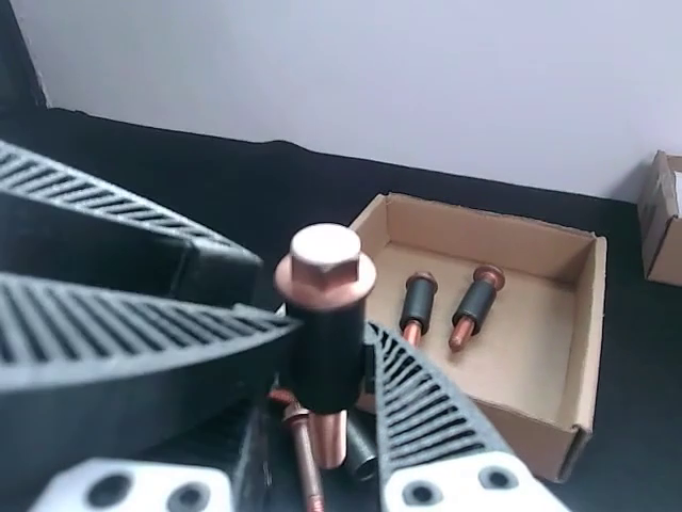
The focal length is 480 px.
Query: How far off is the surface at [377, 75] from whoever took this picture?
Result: roughly 17.6 in
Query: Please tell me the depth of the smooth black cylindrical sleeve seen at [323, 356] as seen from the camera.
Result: roughly 4.4 in
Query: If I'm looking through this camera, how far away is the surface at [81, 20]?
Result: roughly 21.8 in
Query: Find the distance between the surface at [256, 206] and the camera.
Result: roughly 16.9 in
